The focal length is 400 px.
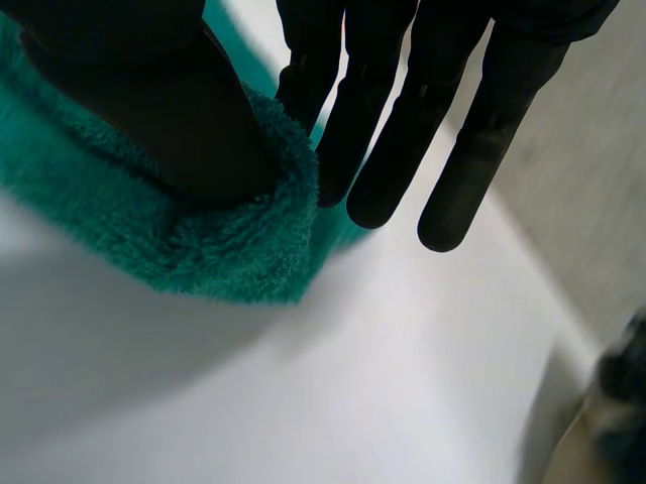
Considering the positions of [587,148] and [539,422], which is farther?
[587,148]

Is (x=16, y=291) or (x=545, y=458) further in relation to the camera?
(x=545, y=458)

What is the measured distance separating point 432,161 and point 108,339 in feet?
1.362

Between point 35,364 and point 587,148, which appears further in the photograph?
point 587,148

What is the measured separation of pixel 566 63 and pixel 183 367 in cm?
63.6

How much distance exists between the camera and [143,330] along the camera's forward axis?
0.139 m

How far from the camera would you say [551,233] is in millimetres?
594

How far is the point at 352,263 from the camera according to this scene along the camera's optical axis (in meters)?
0.246

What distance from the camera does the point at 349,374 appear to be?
0.196 m

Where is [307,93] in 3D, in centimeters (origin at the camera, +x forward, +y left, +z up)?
(13.1, 0.4, 4.8)

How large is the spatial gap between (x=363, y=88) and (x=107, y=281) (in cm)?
11.0

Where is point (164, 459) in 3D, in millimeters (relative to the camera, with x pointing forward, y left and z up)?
(123, 48, -69)

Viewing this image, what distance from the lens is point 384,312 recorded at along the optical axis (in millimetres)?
242

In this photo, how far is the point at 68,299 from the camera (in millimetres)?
128

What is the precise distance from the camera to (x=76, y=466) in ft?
0.353

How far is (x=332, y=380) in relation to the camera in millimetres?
186

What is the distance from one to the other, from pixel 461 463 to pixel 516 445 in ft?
0.244
